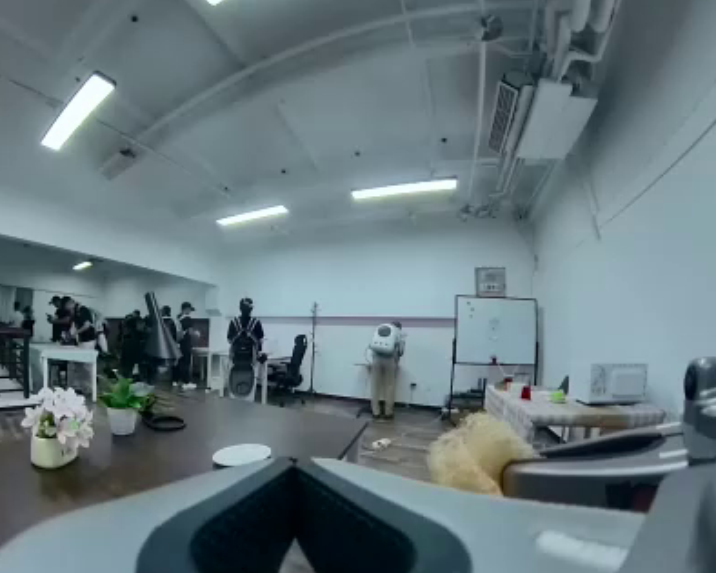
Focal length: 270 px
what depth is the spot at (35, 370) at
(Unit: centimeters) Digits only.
183.3

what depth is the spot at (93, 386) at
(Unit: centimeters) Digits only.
244.3

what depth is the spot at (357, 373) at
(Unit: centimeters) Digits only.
432.9

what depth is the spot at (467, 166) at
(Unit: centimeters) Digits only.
344.8

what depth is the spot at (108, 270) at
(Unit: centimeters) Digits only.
376.7

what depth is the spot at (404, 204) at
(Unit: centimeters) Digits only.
435.9

